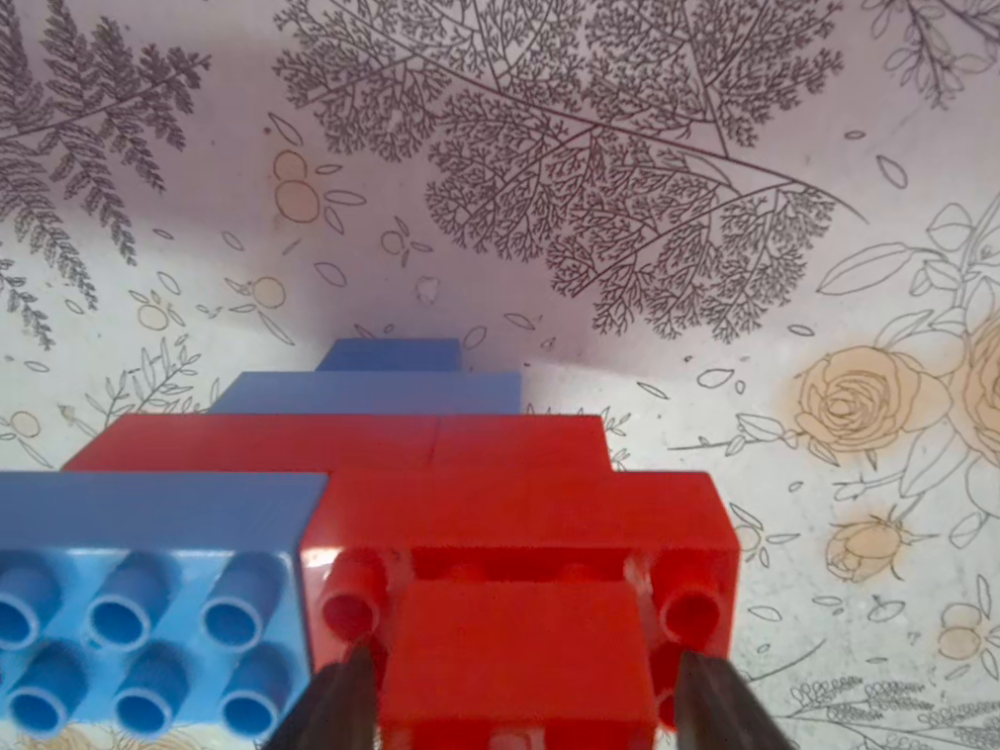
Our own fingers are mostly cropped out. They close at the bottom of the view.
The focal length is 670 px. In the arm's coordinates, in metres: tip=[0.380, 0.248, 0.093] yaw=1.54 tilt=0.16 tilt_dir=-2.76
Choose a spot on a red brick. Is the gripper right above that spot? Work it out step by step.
Red brick: pixel (517, 732)
Going straight down, the gripper lands at: (553, 713)
Error right in the image: about -0.004 m
Error up in the image: about 0.012 m (measured in the arm's xy plane; from this camera angle, the point appears below the landing spot)
Image right, in the arm's axes = (cos(yaw), sin(yaw)) = (cos(1.54), sin(1.54)) = (0.031, 1.000)
Image up, in the arm's axes = (-sin(yaw), cos(yaw)) = (-1.000, 0.031)
Move = error right * image right + error up * image up = -0.004 * (0.031, 1.000) + 0.012 * (-1.000, 0.031) = (-0.012, -0.004) m
Target = tip + move = (0.380, 0.248) + (-0.012, -0.004) = (0.368, 0.244) m
Distance to move = sqrt((-0.012)^2 + (-0.004)^2) = 0.013 m
Lined up (within 0.02 m)? 0.013 < 0.02, so yes
